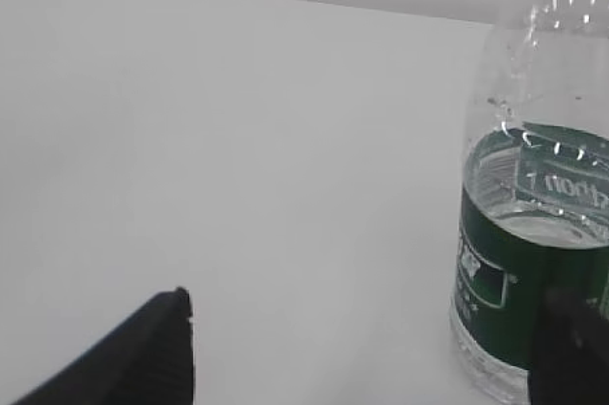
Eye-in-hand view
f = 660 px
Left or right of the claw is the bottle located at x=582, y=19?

right

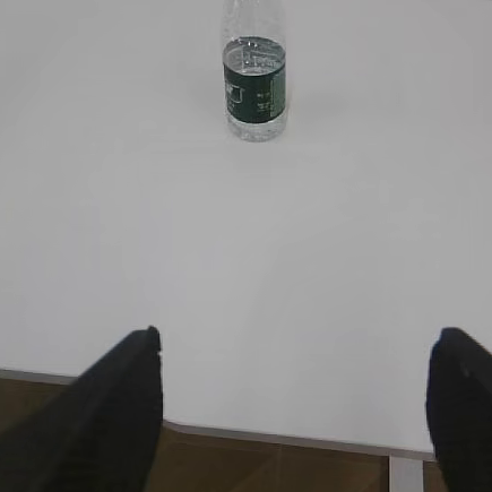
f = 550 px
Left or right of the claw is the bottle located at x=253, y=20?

left

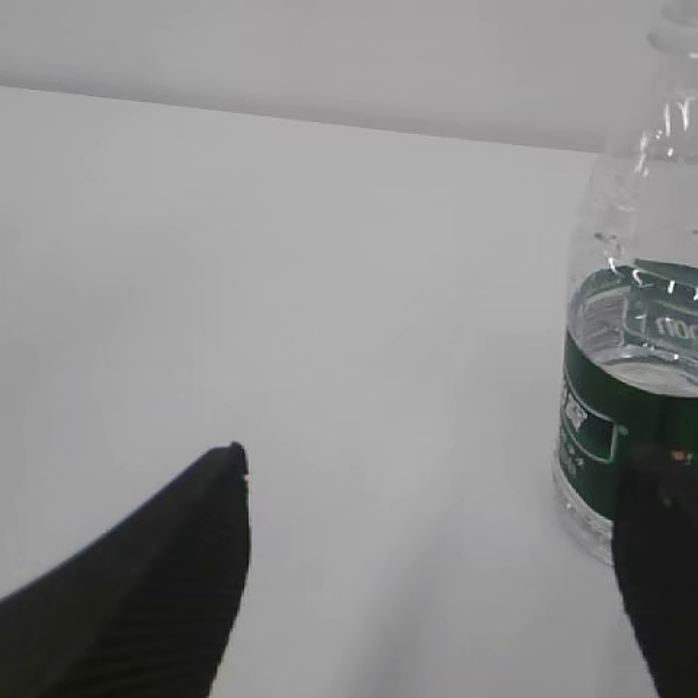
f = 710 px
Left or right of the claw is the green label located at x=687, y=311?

right

